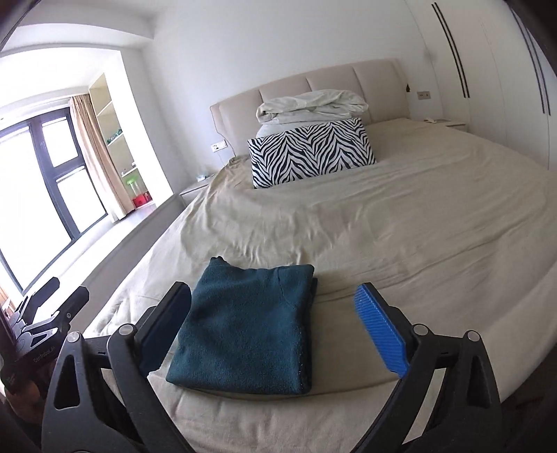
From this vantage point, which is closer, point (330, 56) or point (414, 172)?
point (414, 172)

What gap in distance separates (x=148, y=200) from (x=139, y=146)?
668 mm

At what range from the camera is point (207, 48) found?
5.244ft

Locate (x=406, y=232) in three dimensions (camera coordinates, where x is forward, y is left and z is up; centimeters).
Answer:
(40.8, -29.2, -2.0)

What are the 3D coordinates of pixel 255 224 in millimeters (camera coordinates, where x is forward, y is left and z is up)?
(684, 57, -4)

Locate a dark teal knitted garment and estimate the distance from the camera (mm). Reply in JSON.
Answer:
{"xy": [244, 331], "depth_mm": 298}

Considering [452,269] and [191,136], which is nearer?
[452,269]

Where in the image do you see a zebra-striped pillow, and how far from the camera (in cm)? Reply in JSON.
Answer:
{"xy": [310, 152], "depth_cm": 93.3}

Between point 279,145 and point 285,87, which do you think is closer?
point 279,145

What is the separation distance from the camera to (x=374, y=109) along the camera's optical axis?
1596mm

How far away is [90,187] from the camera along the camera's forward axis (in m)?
1.872

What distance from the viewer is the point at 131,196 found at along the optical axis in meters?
2.222

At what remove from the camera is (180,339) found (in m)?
0.311

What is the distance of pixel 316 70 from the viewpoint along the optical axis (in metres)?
1.554

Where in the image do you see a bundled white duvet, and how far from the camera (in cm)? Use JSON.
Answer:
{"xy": [313, 105], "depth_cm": 99.8}

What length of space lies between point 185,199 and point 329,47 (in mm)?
2098

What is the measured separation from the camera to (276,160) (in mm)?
984

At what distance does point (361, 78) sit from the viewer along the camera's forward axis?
58.14 inches

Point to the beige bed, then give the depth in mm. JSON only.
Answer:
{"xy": [400, 216], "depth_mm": 461}

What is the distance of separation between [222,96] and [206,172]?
881 mm

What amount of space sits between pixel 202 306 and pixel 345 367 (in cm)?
26.4
